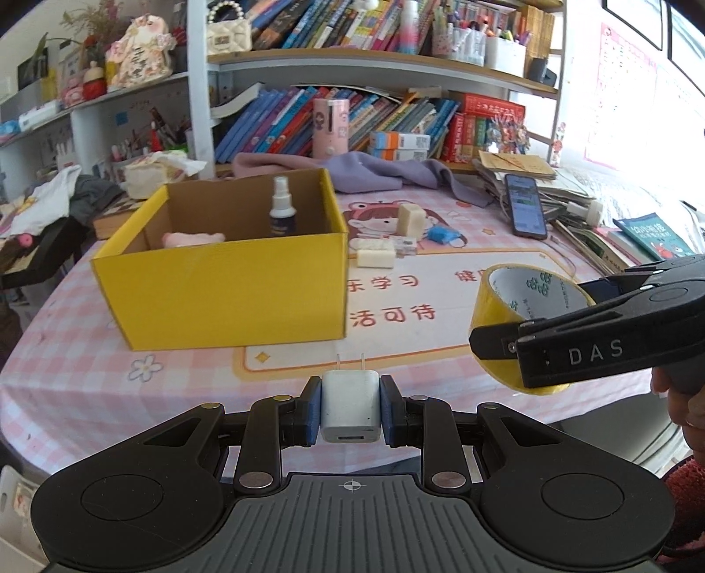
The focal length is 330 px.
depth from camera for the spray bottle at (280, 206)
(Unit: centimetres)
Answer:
The z-distance from the camera to the spray bottle at (280, 206) is 38.7 cm.
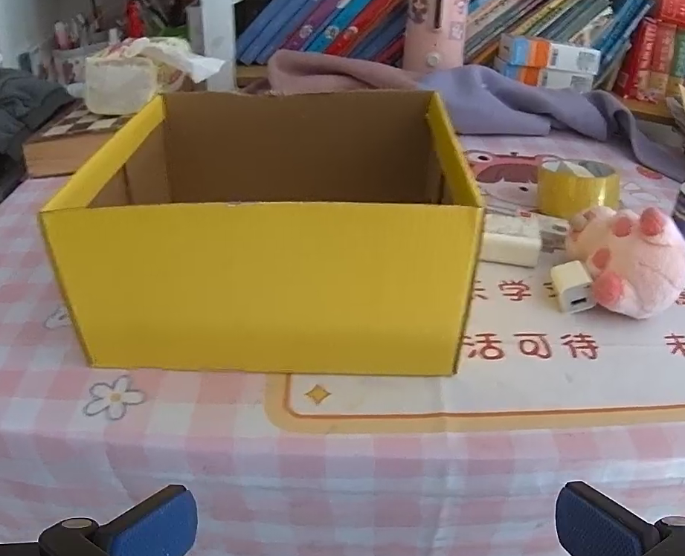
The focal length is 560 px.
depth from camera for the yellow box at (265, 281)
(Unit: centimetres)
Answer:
The z-distance from the camera to the yellow box at (265, 281) is 29.1 cm.
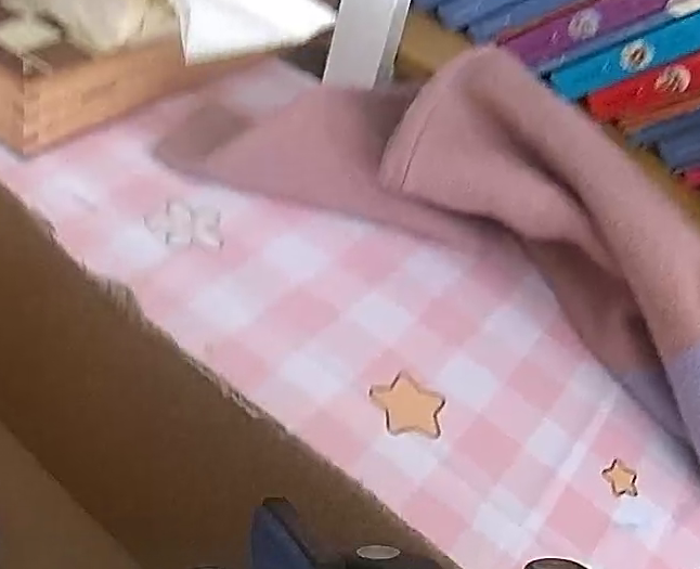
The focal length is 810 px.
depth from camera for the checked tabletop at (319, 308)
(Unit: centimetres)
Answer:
The z-distance from the camera to the checked tabletop at (319, 308) is 37.4 cm.
